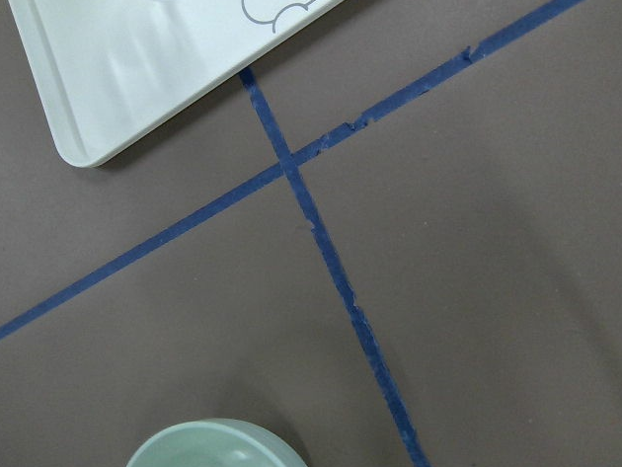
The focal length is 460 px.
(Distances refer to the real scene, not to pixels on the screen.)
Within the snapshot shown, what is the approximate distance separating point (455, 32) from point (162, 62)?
0.705 feet

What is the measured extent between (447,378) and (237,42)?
26.5 cm

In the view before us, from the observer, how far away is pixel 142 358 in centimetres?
34.2

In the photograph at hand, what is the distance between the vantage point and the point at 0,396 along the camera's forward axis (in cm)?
39.0

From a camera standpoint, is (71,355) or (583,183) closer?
(583,183)

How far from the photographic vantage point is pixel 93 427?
35.4 centimetres

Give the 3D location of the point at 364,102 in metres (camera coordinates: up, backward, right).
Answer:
(0.085, -0.294, 0.035)

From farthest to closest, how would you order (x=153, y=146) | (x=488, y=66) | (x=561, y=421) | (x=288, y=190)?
(x=153, y=146) → (x=288, y=190) → (x=488, y=66) → (x=561, y=421)

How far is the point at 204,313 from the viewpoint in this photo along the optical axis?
325 millimetres

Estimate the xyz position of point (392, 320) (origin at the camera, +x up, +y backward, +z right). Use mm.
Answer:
(-53, -280, 50)

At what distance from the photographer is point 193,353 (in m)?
0.33

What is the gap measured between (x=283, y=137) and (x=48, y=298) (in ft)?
0.79

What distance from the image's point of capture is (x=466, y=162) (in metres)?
0.27

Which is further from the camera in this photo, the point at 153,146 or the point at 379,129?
the point at 153,146

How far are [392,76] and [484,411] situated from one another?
20.8 cm

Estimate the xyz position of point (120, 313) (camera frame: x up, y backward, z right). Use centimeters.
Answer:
(-6.1, -35.1, -14.6)

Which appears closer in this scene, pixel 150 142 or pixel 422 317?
pixel 422 317

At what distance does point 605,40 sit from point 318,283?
0.707 ft

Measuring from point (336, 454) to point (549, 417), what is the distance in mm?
126

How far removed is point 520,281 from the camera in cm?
25.7

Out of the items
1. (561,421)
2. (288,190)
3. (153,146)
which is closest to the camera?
(561,421)

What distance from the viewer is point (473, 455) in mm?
259

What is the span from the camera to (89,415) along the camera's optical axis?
0.35 metres
